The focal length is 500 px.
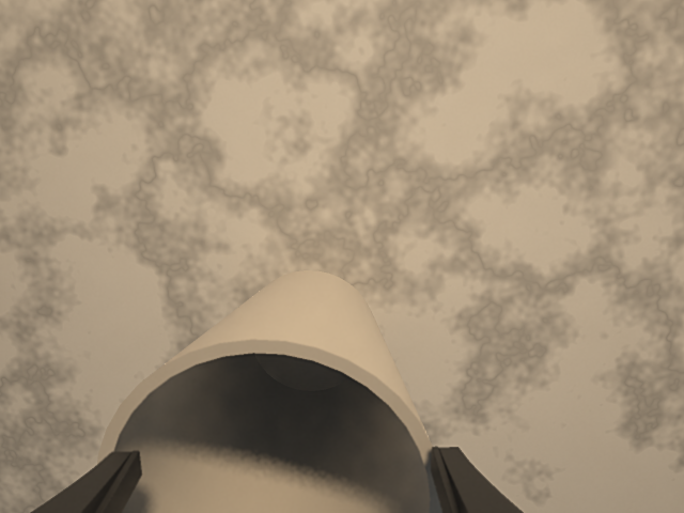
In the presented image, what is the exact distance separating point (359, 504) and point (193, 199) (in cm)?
12.6

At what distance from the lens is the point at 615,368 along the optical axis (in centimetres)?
20.7

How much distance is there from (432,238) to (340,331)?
0.288ft

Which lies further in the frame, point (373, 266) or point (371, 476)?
point (373, 266)

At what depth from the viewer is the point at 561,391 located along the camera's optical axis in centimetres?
21.0

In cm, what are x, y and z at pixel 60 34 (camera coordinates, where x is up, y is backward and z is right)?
(8.2, -18.4, -10.4)

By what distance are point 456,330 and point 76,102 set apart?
0.573 feet

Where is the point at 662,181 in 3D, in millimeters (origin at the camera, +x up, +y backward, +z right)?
(29, -189, 122)

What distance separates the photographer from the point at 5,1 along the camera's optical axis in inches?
7.18

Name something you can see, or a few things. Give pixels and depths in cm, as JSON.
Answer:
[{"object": "cup", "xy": [279, 414], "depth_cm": 19.2}]

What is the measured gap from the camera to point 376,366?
11.2cm

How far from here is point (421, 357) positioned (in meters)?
0.21

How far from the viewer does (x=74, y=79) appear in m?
0.19

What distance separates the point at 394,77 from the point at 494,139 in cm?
4.4

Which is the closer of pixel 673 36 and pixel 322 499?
pixel 322 499

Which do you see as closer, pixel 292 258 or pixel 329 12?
pixel 329 12

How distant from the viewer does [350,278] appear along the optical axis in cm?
20.2

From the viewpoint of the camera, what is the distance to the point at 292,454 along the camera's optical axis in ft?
0.57
